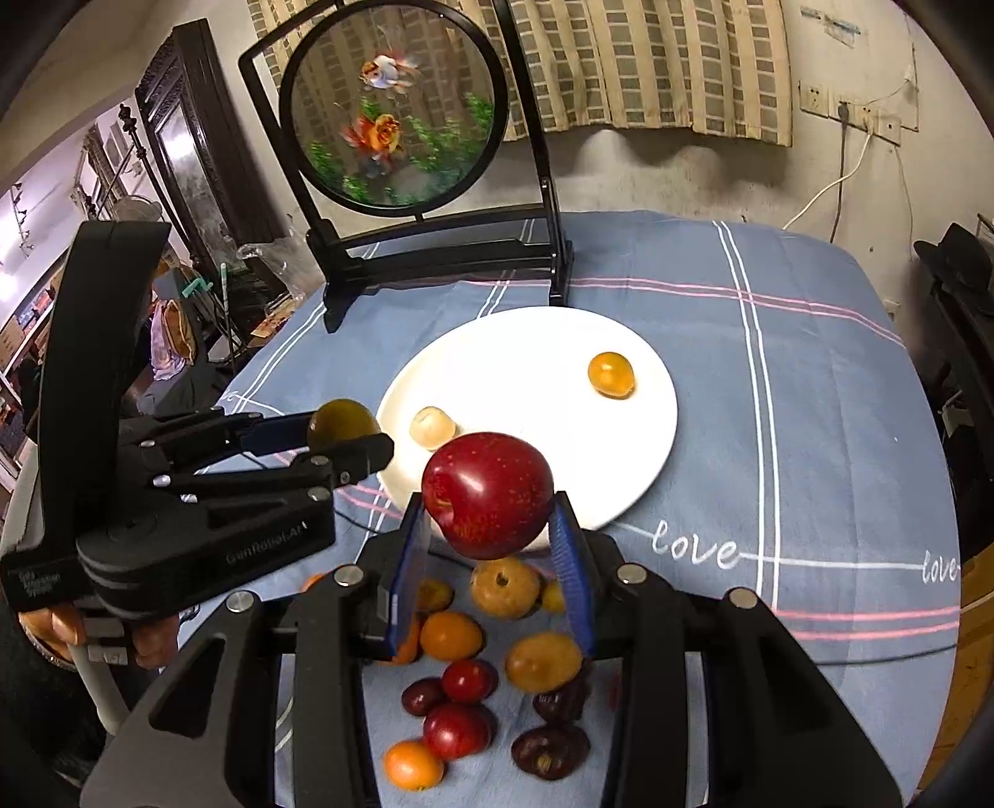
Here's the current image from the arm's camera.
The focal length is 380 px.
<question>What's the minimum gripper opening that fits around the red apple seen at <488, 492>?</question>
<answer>3.6 cm</answer>
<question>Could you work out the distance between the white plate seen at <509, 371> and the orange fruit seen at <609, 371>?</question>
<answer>10.5 cm</answer>
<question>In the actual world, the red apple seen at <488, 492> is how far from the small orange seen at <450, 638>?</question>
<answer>16.5 cm</answer>
